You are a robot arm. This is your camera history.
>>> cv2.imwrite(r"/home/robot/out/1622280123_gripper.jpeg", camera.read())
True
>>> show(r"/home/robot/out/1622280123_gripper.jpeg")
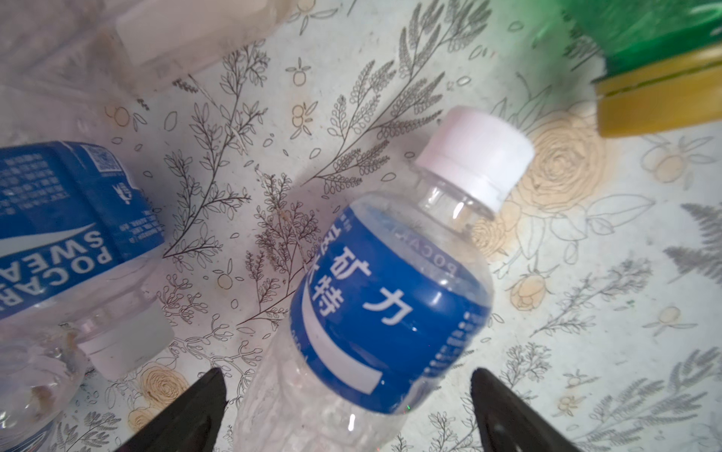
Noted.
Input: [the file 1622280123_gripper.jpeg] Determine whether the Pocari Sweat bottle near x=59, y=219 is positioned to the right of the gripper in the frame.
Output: no
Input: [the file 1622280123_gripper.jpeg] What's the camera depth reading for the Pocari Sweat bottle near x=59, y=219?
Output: 3.6 inches
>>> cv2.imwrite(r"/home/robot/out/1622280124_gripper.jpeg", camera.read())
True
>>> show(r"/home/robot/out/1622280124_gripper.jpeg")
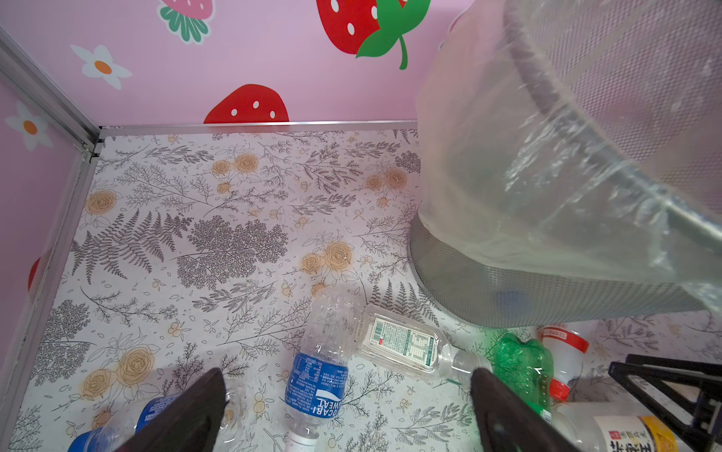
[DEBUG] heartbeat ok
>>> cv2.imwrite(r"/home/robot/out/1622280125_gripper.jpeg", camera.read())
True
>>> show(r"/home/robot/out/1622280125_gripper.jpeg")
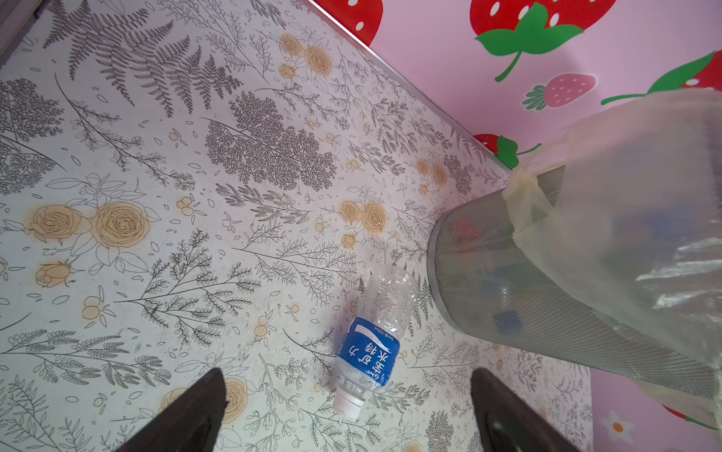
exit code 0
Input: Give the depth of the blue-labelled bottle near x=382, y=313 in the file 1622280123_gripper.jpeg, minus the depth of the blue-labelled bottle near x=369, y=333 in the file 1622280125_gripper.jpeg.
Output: -7.6 inches
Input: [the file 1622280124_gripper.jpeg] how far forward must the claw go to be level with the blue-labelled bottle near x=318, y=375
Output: 4.5 inches
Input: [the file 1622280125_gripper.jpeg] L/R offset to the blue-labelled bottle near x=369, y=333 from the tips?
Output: 0.8 inches right
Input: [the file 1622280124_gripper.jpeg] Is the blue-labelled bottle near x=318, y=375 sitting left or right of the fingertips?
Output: left
